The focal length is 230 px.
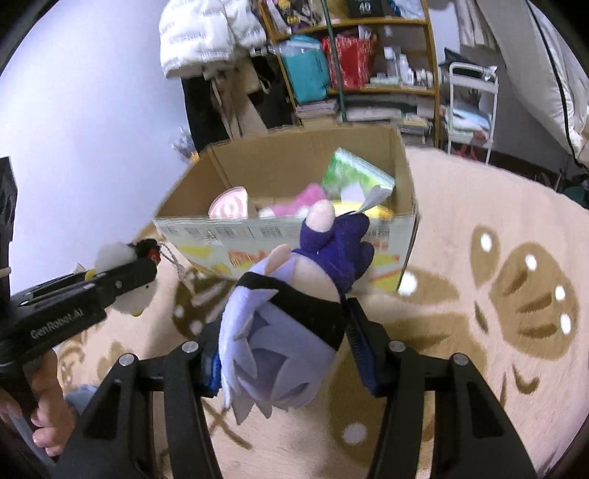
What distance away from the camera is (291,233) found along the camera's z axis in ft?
0.541

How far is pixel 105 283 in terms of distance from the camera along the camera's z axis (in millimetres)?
103

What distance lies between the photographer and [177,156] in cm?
109.0

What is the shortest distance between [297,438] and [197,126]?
46.03 inches

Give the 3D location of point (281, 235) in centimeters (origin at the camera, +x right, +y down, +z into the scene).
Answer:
(-0.9, -0.6, 17.1)

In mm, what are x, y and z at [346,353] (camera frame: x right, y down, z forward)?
(48, 99, 187)

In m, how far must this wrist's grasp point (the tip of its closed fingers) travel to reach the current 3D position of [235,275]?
0.143

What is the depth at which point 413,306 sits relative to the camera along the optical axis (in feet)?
0.637

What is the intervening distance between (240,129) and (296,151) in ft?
3.129

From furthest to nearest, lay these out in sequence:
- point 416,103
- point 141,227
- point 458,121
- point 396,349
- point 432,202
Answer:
1. point 141,227
2. point 416,103
3. point 458,121
4. point 432,202
5. point 396,349

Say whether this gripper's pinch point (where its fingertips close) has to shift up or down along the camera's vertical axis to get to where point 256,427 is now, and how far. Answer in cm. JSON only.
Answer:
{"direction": "down", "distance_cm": 13.1}

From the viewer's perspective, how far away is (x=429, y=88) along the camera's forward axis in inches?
25.41

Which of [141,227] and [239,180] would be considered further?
[141,227]

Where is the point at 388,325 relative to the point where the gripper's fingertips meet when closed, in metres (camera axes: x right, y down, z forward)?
(0.088, 0.040, 0.061)

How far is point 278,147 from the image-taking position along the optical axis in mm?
263

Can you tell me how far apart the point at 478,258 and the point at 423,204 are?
0.361 ft

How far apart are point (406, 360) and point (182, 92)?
142.6 cm

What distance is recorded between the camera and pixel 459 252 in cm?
21.1

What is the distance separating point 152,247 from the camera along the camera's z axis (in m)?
0.176

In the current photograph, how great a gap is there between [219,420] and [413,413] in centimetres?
20.4

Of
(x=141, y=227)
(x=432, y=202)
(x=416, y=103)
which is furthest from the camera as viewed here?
(x=141, y=227)

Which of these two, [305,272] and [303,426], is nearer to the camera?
[305,272]

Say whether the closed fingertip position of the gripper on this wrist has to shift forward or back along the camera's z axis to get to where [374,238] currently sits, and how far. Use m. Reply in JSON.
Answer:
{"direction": "forward", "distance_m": 0.021}

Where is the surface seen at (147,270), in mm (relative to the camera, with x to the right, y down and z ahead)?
(-107, 19, 141)

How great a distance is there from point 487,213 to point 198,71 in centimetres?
101.7

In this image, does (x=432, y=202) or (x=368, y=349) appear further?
(x=432, y=202)

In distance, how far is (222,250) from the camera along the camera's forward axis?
0.213 metres
